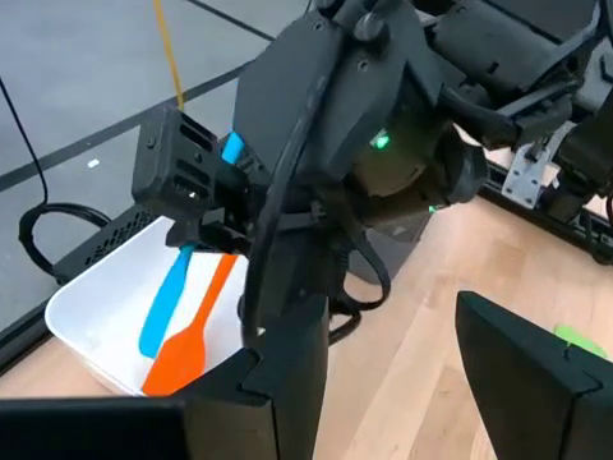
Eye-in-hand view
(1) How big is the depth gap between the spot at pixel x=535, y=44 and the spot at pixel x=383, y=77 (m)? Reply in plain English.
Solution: Along the optical axis, the spot at pixel x=535, y=44 is offset behind the spot at pixel x=383, y=77 by 0.042 meters.
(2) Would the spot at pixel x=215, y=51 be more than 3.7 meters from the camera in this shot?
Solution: No
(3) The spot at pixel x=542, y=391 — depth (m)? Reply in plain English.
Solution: The spot at pixel x=542, y=391 appears at a camera distance of 0.062 meters.
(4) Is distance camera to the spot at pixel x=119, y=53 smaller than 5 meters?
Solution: Yes
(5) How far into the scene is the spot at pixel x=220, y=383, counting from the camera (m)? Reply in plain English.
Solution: From the lens, the spot at pixel x=220, y=383 is about 0.063 meters away.
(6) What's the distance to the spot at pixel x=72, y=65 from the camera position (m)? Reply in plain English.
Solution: The distance between the lens and the spot at pixel x=72, y=65 is 2.104 meters.
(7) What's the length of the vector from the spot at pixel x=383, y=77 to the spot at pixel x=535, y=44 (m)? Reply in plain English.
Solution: The distance separating the spot at pixel x=383, y=77 and the spot at pixel x=535, y=44 is roughly 0.093 meters.
